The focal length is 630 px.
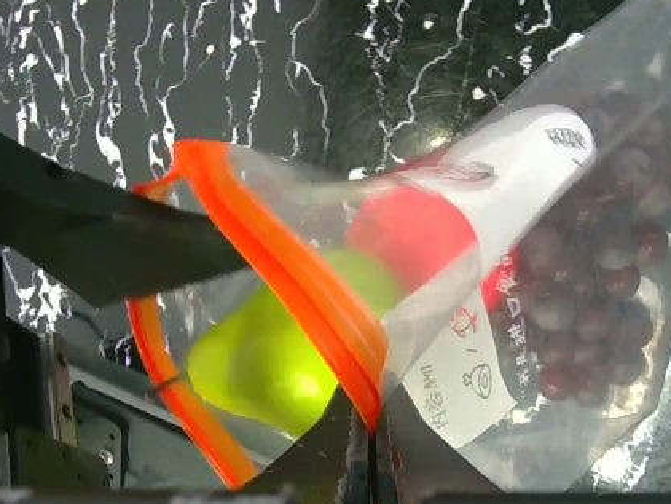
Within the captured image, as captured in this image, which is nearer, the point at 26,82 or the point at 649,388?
the point at 649,388

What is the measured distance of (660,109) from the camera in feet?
1.021

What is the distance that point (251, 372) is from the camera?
216 mm

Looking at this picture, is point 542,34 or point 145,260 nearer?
point 145,260

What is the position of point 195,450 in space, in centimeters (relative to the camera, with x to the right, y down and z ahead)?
(-11.3, 16.1, 50.2)

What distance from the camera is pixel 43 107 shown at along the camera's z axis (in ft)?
1.714

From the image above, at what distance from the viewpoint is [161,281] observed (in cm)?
23.0

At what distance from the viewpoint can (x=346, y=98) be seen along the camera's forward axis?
0.389 metres

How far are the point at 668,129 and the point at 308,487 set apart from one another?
302mm

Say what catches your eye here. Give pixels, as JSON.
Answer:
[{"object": "zip-top bag", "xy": [580, 120]}]

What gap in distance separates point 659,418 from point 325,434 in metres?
0.293

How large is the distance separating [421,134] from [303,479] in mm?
308

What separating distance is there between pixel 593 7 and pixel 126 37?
12.58 inches

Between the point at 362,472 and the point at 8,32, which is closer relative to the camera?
the point at 362,472

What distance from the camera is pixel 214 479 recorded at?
0.497m

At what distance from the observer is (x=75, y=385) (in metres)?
0.545

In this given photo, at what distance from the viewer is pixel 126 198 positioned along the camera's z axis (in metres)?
0.204

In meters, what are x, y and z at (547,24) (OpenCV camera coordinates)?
(0.110, -0.118, 0.325)
